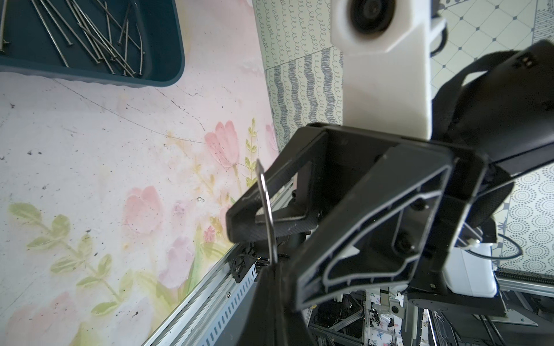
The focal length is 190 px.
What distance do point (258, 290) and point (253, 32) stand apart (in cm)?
63.8

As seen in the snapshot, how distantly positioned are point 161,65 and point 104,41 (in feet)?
0.215

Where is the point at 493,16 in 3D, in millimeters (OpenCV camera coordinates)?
(476, -308, 419)

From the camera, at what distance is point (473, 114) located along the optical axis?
13.9 centimetres

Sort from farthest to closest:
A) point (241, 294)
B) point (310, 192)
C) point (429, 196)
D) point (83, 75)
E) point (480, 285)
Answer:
1. point (241, 294)
2. point (480, 285)
3. point (83, 75)
4. point (310, 192)
5. point (429, 196)

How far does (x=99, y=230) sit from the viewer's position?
0.788 feet

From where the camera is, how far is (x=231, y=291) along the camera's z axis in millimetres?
437

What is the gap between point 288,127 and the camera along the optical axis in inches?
28.45

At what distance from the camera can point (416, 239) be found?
0.309ft

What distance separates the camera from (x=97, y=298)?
0.237 m

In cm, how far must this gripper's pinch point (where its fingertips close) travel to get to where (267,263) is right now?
46.9

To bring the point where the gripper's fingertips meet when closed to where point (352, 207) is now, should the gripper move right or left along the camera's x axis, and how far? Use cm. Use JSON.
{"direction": "right", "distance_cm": 2.9}

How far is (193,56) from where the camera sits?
14.76 inches

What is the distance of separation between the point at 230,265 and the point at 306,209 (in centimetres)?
36.9

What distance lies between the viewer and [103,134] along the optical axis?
0.247m

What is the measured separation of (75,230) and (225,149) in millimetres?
274

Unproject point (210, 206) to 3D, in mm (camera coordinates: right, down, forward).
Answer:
(-129, 73, 398)

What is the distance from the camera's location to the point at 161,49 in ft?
0.944

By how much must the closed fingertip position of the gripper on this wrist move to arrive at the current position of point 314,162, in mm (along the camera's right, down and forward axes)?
(26, -54, 28)

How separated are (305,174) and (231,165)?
35.3 centimetres

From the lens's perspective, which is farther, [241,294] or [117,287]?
[241,294]

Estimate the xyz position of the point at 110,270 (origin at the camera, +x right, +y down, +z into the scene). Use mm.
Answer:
(-209, 122, 249)

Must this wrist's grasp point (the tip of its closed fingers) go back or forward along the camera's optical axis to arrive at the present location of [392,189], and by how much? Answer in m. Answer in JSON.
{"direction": "back", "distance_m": 0.020}

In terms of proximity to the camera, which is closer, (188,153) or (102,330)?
(102,330)

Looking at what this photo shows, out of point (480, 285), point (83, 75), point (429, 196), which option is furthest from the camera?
point (480, 285)

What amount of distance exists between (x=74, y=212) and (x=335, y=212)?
29.2cm

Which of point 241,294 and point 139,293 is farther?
point 241,294
